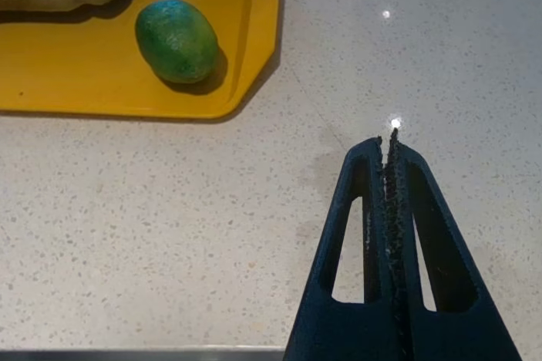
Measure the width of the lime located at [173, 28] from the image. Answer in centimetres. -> Something like 6 cm.
